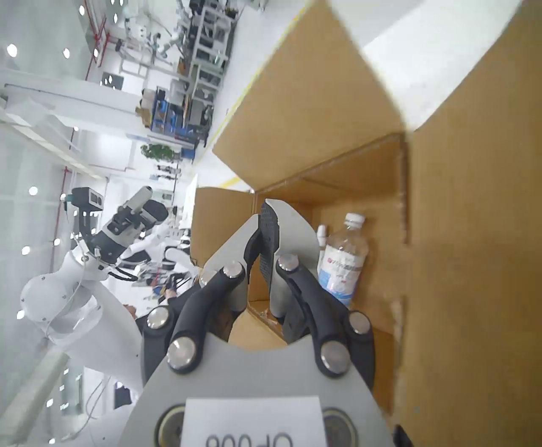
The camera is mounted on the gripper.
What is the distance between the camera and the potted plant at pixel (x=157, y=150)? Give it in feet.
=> 19.0 ft
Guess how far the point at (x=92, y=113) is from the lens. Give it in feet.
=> 15.3 ft
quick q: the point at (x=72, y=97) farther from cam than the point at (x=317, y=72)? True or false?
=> true
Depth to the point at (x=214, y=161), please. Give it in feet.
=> 14.1 ft
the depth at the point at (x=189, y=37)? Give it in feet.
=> 13.1 ft
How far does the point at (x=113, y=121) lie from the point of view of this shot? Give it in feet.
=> 16.0 ft
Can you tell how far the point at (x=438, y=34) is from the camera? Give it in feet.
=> 0.9 ft
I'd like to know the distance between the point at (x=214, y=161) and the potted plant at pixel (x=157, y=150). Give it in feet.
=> 8.4 ft
